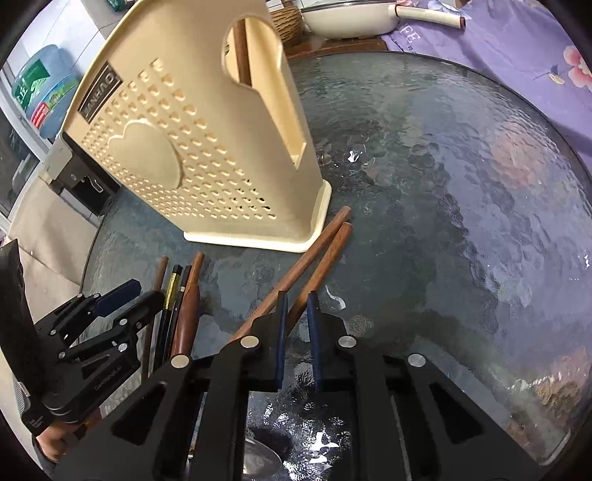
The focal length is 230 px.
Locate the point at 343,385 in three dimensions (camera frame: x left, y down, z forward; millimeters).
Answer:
(-16, 50, 65)

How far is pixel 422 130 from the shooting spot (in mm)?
174

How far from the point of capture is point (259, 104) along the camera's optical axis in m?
0.075

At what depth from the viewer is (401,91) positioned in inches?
8.77

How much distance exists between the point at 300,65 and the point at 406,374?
0.532 m

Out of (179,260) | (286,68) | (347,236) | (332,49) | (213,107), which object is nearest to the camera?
(213,107)

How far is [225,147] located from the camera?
0.080 m

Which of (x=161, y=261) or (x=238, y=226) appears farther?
(x=161, y=261)

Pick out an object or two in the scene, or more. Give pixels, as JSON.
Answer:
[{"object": "cream pan", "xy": [352, 18]}, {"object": "purple floral cloth", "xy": [518, 48]}]

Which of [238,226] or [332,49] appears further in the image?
[332,49]

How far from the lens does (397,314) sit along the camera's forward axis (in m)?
0.110

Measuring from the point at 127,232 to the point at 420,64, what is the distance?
0.541m

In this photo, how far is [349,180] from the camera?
0.170m

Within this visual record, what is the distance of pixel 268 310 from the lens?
0.418 ft

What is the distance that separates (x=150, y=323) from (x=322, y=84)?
0.378 metres

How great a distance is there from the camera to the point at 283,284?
0.136 meters

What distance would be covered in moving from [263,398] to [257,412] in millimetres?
11

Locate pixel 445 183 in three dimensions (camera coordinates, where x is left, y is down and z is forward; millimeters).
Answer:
(-111, -41, 140)
